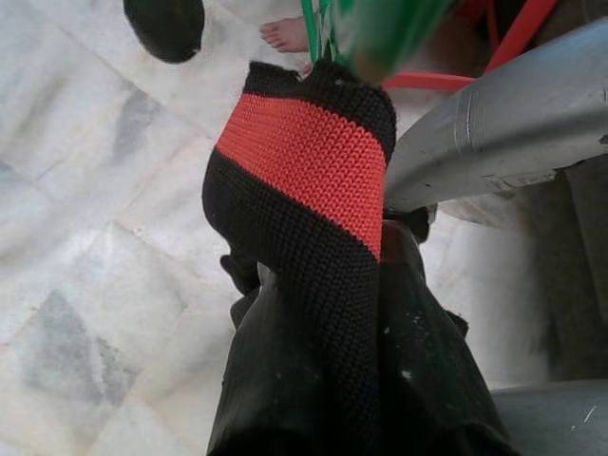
Q1. How far does the camera sit from pixel (494, 245) in mm?
A1. 884 mm

Q2. Measure pixel (390, 127) to pixel (494, 245), straight line. In mm, please.
A2. 927 mm

Q3. What is the depth value of pixel (579, 30) in mm?
A3. 258 mm

